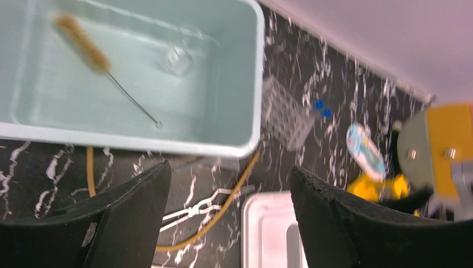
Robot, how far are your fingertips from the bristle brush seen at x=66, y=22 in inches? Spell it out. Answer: thirteen inches
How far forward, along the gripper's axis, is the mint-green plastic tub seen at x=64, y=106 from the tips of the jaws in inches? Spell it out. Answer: six inches
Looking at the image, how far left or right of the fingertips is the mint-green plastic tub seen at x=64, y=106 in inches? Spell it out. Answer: left nine inches
